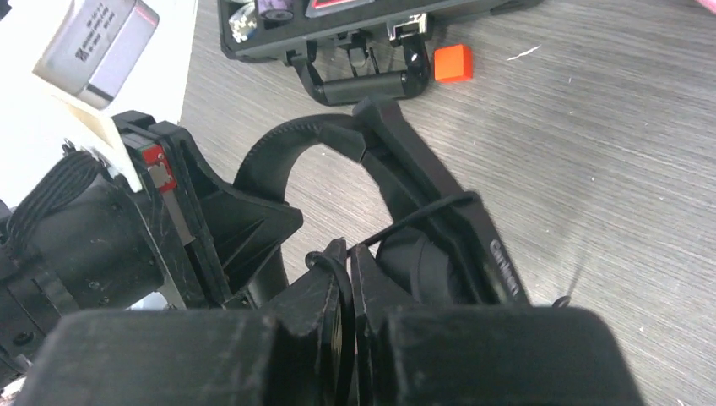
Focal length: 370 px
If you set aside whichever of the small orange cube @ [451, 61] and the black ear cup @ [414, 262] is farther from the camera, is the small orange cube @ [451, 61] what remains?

no

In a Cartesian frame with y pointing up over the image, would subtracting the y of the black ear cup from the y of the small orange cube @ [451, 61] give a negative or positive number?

positive

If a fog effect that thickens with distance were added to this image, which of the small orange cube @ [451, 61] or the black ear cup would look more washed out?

the small orange cube

